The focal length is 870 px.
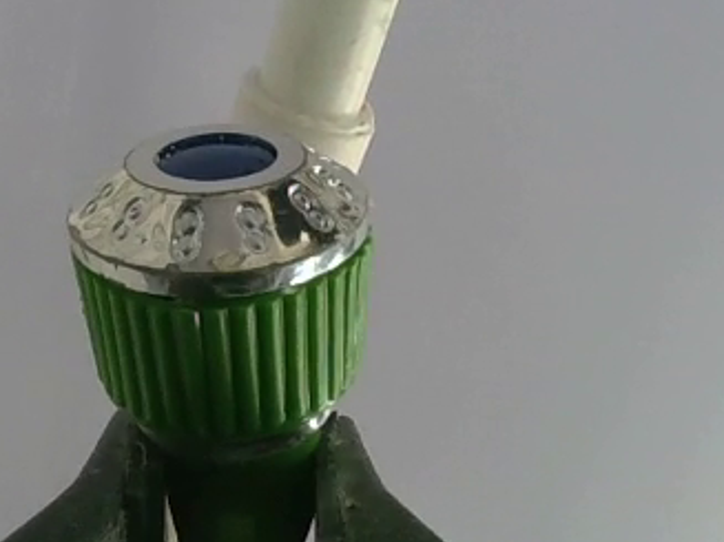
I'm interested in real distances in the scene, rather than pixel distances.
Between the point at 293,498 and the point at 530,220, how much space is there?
58.7 cm

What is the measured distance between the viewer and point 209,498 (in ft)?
0.38

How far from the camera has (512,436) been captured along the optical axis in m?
0.73

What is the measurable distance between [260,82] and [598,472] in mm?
642

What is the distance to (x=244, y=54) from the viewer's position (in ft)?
2.03

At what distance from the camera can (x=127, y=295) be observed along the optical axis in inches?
3.85

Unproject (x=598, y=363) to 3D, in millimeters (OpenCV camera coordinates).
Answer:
(194, 78, 733)

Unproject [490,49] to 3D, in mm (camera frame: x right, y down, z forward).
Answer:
(91, -159, 647)

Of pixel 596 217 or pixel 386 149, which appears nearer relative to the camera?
pixel 386 149

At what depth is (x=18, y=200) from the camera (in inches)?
24.00

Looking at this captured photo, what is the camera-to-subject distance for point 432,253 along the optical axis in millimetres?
679

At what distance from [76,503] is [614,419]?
706 mm

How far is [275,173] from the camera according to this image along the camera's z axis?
106 mm

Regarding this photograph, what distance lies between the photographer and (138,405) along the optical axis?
10.7 centimetres

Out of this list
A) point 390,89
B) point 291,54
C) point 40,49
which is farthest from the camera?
point 390,89

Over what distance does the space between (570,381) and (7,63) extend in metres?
0.50

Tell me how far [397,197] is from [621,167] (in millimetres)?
176

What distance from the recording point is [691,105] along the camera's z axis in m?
0.69

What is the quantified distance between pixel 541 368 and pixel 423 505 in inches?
5.99

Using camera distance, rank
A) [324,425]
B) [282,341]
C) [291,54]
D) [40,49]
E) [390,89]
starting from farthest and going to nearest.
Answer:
1. [390,89]
2. [40,49]
3. [291,54]
4. [324,425]
5. [282,341]

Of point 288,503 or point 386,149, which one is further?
point 386,149

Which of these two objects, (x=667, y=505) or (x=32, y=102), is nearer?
(x=32, y=102)

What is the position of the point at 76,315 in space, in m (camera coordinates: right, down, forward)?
(-0.216, 0.033, 0.639)
